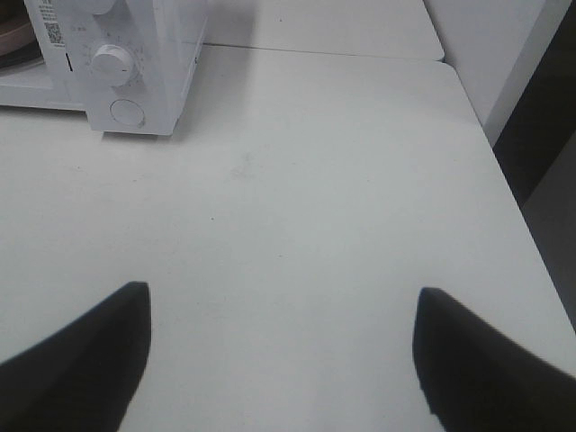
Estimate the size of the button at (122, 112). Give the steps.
Physical span: about 3.6 cm
Edges: (111, 112), (143, 112)
Span in pixels = 143 - 111 = 32 px
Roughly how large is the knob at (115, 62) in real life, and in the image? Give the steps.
Physical span: about 4.0 cm
Edges: (102, 82), (124, 50)
Span in pixels = sqrt((124 - 102)^2 + (82 - 50)^2) = 39 px
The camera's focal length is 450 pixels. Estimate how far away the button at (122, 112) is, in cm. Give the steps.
Depth = focal length * physical span / span in pixels = 450 * 3.6 / 32 = 50.6 cm
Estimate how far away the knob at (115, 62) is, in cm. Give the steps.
Depth = focal length * physical span / span in pixels = 450 * 4.0 / 39 = 46.2 cm
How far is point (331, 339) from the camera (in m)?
0.377
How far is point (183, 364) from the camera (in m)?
0.358
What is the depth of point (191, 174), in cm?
50.1
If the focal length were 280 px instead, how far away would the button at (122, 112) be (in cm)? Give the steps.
Depth = focal length * physical span / span in pixels = 280 * 3.6 / 32 = 31.5 cm
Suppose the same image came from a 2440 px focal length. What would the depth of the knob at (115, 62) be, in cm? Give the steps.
Depth = focal length * physical span / span in pixels = 2440 * 4.0 / 39 = 250.3 cm
